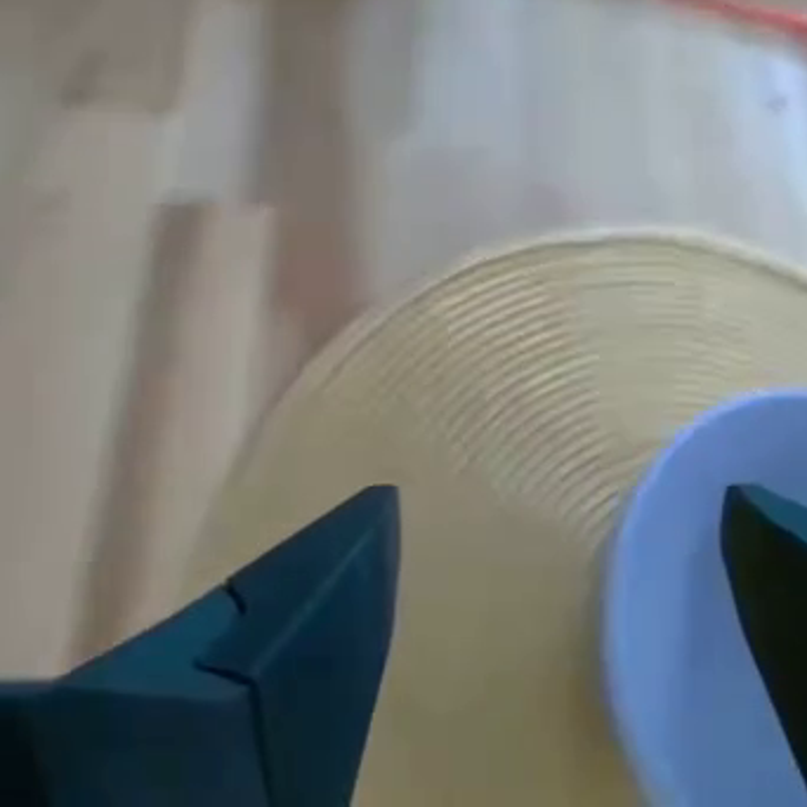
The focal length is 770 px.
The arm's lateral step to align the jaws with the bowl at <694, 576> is 2.2 inches right.
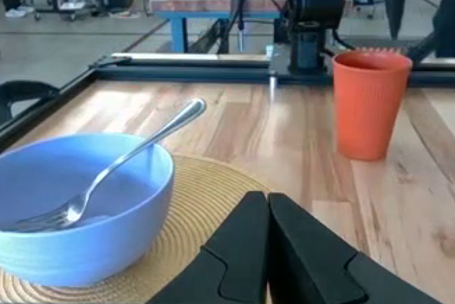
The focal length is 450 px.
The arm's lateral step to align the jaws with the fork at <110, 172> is 4.6 inches left.
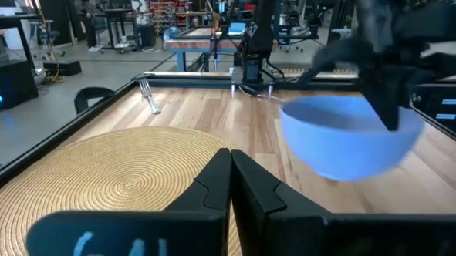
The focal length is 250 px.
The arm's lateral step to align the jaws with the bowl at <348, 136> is 5.1 inches right.
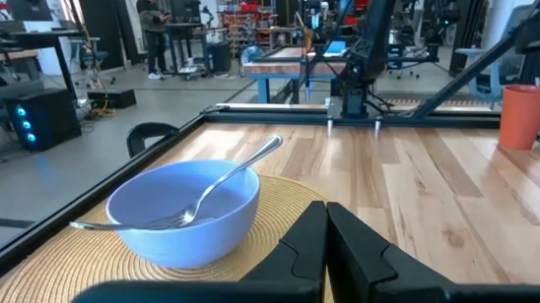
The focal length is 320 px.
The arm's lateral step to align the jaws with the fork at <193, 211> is 5.5 inches left.
